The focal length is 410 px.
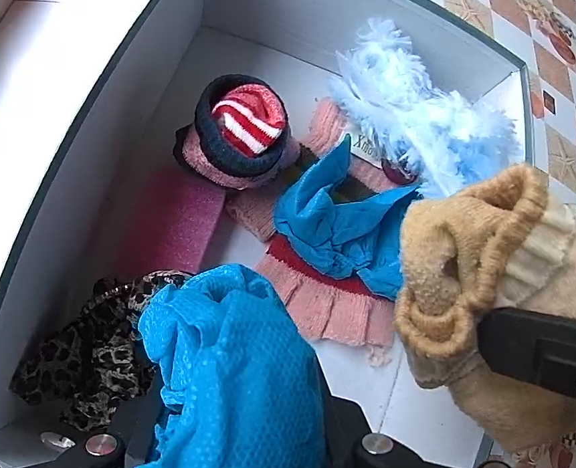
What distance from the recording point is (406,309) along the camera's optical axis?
10.9cm

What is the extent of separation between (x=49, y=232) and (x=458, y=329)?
0.471 ft

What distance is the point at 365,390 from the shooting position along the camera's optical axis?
23.2 cm

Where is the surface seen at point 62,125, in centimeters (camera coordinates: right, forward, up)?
(-47.1, 75.9, 24.1)

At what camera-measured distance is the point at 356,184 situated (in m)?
0.25

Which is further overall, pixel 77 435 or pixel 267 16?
pixel 267 16

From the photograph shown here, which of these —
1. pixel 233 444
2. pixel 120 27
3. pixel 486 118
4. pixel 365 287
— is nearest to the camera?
pixel 233 444

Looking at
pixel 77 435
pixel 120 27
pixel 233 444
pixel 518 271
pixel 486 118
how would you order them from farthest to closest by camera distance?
pixel 120 27 > pixel 486 118 > pixel 77 435 > pixel 518 271 > pixel 233 444

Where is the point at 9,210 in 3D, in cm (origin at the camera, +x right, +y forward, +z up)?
(-55.7, 69.0, 5.8)

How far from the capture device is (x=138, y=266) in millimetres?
200

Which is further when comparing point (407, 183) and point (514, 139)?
point (407, 183)

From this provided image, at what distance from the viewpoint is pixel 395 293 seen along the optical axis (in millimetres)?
210

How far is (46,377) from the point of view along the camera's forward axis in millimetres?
150

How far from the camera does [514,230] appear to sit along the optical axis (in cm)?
9.5

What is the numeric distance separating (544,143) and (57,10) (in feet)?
3.51

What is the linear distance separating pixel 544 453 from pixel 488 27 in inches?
16.20

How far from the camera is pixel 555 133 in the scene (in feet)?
1.16

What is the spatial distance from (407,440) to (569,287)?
182 mm

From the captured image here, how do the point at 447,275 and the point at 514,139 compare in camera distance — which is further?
the point at 514,139

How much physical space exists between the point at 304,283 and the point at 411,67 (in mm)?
139

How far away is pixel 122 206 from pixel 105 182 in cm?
2.2

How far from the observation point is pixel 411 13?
0.21 metres

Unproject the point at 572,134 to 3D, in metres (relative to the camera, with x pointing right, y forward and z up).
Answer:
(0.317, 0.364, 0.113)
